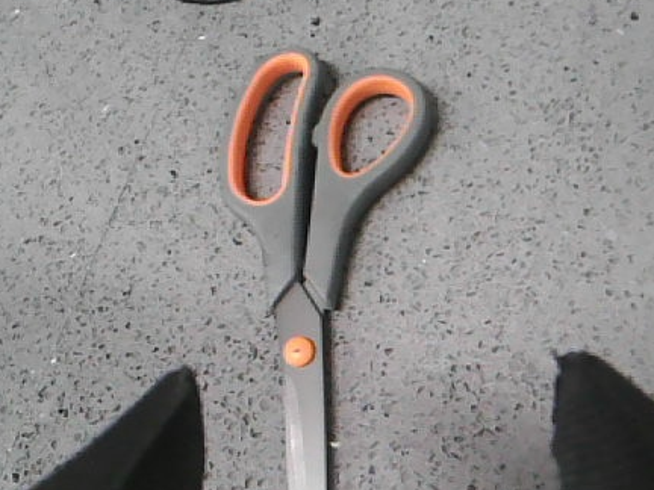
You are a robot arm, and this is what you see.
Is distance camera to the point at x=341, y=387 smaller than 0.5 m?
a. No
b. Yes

b. Yes

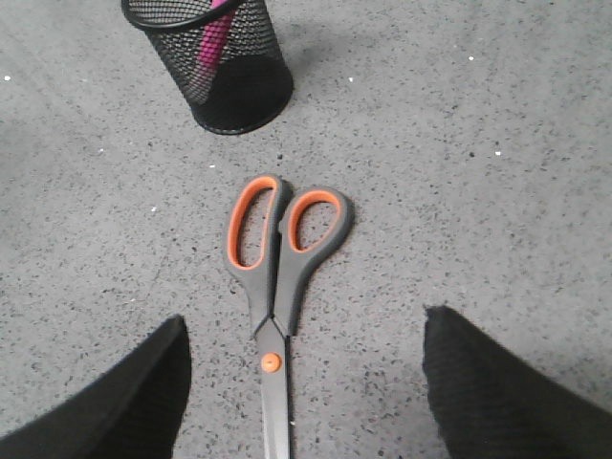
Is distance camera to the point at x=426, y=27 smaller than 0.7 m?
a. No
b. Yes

b. Yes

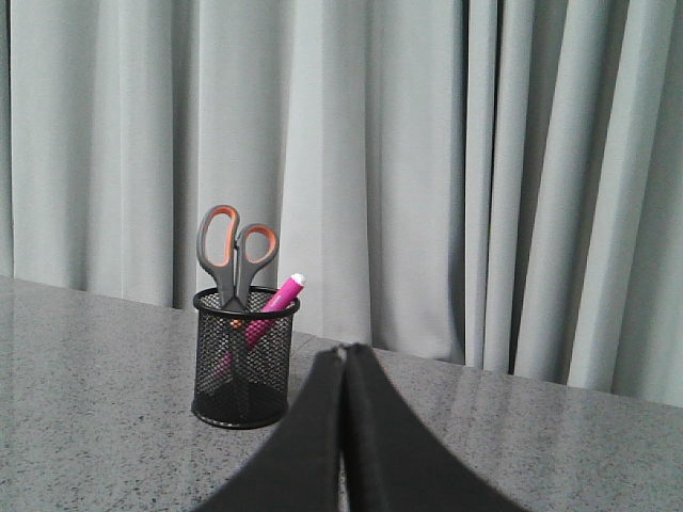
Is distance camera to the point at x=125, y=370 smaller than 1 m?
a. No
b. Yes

b. Yes

